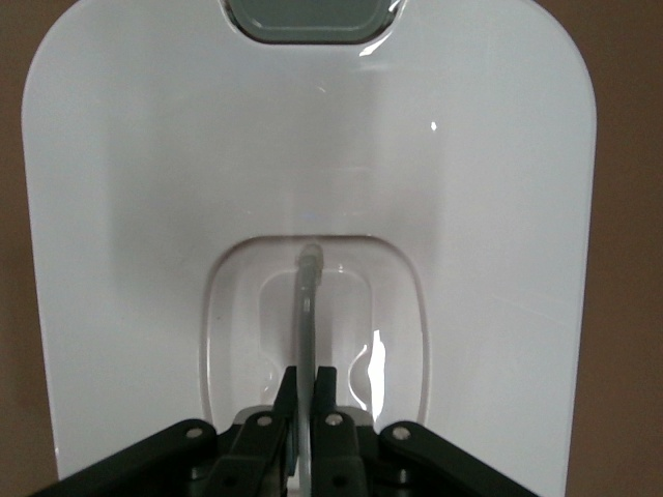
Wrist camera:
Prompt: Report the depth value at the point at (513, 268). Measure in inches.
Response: The camera is 6.4 in from the point at (513, 268).

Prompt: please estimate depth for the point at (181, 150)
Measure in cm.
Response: Close to 15.5 cm.

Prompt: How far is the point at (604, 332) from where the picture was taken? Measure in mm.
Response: Its depth is about 194 mm.

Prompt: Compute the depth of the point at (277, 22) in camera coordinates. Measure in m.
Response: 0.145 m.

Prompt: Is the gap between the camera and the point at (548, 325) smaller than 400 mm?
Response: yes

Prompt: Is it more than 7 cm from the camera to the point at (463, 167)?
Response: yes

